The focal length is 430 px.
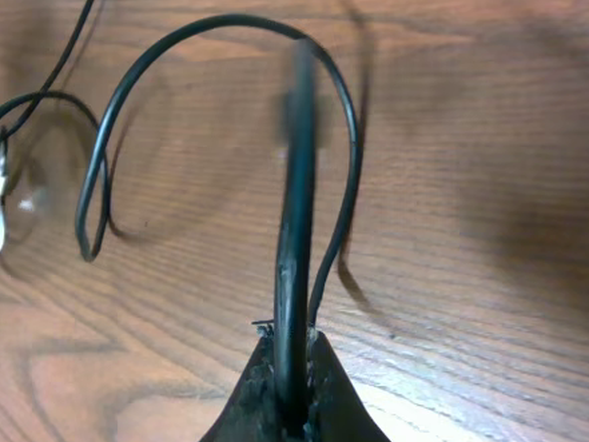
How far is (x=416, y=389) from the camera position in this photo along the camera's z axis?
6.83 inches

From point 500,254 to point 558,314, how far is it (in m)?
0.028

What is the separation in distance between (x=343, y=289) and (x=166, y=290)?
0.108 metres

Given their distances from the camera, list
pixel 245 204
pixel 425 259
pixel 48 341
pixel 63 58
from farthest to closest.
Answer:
pixel 63 58 > pixel 48 341 > pixel 245 204 > pixel 425 259

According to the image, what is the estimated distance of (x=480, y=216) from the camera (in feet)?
0.565

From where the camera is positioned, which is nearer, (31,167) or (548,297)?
(548,297)

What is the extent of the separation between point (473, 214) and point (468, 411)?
0.075 metres

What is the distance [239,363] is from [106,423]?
10.3 cm

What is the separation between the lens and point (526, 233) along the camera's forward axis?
0.537ft

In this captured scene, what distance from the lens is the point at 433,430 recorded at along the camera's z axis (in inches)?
6.63

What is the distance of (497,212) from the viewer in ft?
0.556

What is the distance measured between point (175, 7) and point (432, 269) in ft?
0.770

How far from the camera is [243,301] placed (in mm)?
219

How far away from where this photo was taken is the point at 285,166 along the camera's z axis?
22.0cm

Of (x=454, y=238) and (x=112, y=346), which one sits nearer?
(x=454, y=238)

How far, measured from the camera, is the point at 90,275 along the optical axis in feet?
0.917

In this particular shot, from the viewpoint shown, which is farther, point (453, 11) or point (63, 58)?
point (63, 58)

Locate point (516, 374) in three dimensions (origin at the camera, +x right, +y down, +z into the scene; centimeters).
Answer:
(8.0, 5.5, 15.8)

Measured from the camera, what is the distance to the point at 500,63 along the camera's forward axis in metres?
0.178

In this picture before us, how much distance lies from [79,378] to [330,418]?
0.853ft

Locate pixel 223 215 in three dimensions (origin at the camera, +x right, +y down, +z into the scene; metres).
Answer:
(-0.038, -0.003, 0.234)

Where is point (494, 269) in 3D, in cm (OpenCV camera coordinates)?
(7.6, 1.8, 16.7)

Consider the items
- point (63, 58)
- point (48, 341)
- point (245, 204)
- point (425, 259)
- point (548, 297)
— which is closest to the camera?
point (548, 297)
